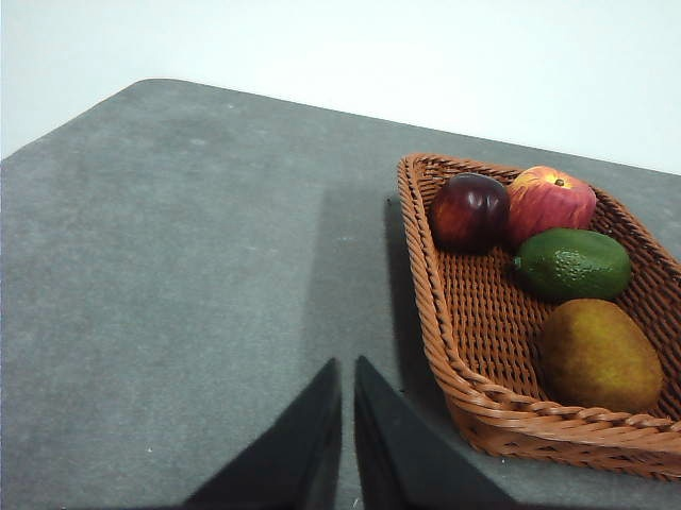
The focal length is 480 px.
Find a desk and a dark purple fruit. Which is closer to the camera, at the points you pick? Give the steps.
Desk: at (160, 276), depth ≈ 31.5 cm
Dark purple fruit: at (467, 210), depth ≈ 36.6 cm
Comparison: 31.5 < 36.6
Answer: desk
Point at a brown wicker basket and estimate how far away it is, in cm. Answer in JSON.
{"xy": [485, 408], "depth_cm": 20.0}
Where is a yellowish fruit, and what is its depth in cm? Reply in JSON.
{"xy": [601, 355], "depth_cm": 25.2}
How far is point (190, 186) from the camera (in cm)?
42.3
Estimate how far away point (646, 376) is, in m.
0.247
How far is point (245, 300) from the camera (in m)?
0.311
